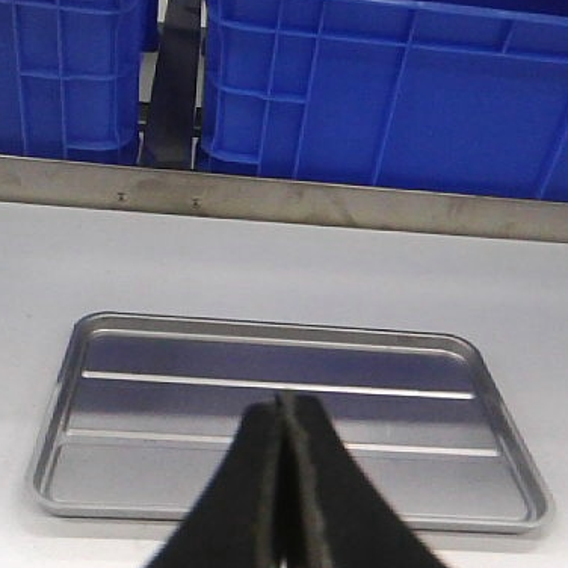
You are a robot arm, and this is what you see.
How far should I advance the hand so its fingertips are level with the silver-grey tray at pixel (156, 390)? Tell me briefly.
Still 244 mm.
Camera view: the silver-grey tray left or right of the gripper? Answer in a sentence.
I'm going with left.
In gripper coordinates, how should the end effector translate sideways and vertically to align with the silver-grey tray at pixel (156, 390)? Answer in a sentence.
It's 65 mm left and 135 mm down.
